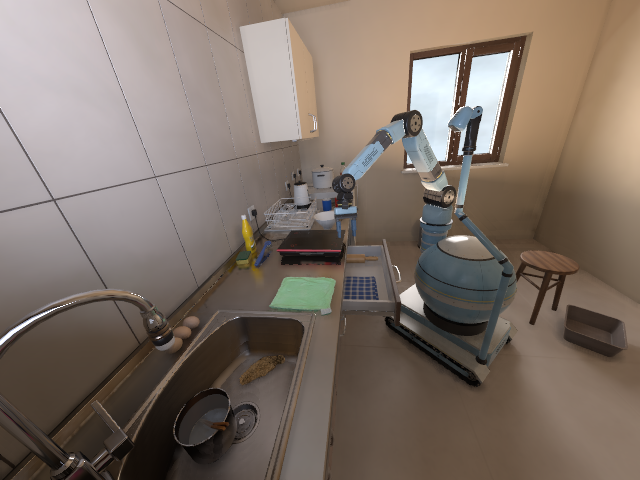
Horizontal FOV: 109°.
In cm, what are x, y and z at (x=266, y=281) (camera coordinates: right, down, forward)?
(-24.9, 19.3, 105.6)

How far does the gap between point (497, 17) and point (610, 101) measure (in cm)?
118.8

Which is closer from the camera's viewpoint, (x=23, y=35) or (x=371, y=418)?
(x=23, y=35)

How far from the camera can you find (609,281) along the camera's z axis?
1.936 meters

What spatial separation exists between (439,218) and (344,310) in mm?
817

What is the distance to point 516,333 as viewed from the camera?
62.95 inches

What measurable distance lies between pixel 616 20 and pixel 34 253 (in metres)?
3.783

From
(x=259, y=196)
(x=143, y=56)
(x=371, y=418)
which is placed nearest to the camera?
(x=143, y=56)

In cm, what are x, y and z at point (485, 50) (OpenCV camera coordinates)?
(158.0, -180.9, 216.6)

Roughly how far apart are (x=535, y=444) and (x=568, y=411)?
0.970ft

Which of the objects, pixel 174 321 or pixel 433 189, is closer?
pixel 174 321

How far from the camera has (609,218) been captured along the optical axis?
6.317ft

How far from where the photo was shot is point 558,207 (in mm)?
2416

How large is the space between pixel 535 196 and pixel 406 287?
1.926 m

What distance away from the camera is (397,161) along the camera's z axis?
263.8cm

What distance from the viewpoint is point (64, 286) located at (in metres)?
0.547

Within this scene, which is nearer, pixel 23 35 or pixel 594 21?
pixel 23 35

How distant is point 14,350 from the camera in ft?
1.531

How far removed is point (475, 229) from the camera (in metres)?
1.033

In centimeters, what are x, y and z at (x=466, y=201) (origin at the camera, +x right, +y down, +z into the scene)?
(175.2, -46.0, 271.3)

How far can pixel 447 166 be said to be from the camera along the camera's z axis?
2611mm

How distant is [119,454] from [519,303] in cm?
246.4

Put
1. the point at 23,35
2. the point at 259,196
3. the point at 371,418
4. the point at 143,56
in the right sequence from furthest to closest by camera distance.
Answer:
the point at 259,196
the point at 371,418
the point at 143,56
the point at 23,35
